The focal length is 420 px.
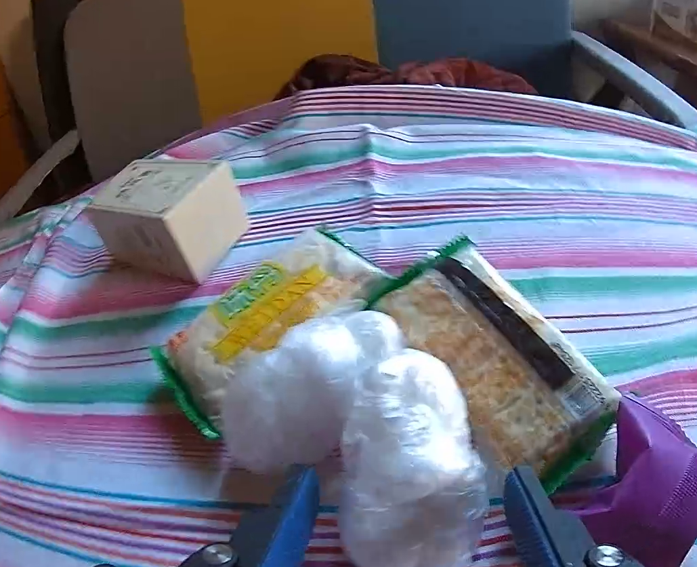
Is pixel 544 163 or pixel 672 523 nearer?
pixel 672 523

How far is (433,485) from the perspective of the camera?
98 mm

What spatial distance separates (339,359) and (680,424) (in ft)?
0.439

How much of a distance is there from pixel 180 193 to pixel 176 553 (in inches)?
6.60

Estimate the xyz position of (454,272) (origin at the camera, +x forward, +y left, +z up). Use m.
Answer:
(0.164, -0.042, 0.005)

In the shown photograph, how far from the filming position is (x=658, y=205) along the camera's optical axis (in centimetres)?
21.3

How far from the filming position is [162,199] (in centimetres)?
20.6

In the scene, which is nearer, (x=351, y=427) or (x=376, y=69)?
(x=351, y=427)

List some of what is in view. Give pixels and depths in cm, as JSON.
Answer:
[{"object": "cream box", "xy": [170, 218], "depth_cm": 19.5}, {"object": "purple packet", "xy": [664, 486], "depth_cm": 7.8}]

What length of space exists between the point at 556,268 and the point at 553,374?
8.2 centimetres

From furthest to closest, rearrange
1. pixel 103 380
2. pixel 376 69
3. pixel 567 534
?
pixel 376 69, pixel 103 380, pixel 567 534

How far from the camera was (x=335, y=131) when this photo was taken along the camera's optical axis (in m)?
0.307

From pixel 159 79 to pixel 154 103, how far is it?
0.057 metres

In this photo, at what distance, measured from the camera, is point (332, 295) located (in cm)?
17.4

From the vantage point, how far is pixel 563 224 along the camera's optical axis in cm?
20.8

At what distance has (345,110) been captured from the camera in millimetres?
332

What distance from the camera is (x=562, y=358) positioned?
124 millimetres

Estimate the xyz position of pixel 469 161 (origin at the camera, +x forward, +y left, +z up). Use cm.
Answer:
(26.4, -7.7, 8.4)
